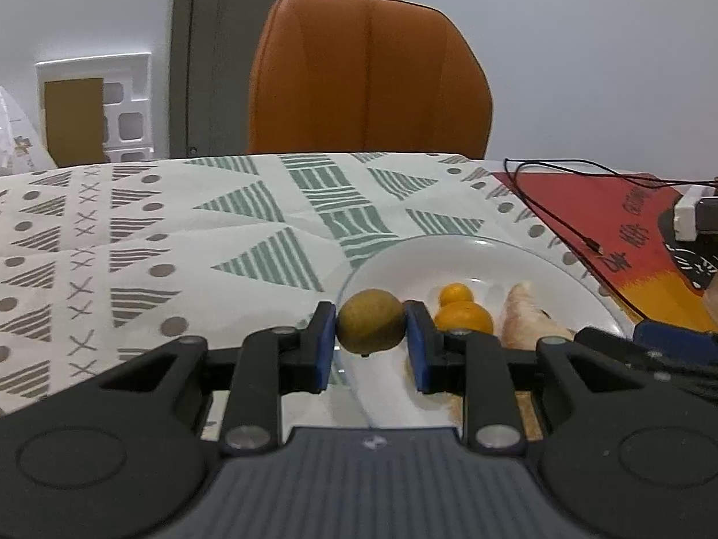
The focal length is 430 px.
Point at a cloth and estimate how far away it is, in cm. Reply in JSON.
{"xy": [50, 277], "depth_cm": 24.0}
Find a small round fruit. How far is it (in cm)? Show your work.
Position in the image: (370, 320)
Edges: (370, 289), (370, 353)
Span in pixels = 353 - 289 = 64 px
True span ≈ 2.2 cm
Distance from the camera = focal length * true span / span in pixels = 430 * 2.2 / 64 = 14.8 cm
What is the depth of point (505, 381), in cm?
7.8
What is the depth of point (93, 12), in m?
1.145
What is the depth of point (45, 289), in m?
0.229
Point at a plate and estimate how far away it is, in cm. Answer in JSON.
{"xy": [411, 269], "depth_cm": 29.7}
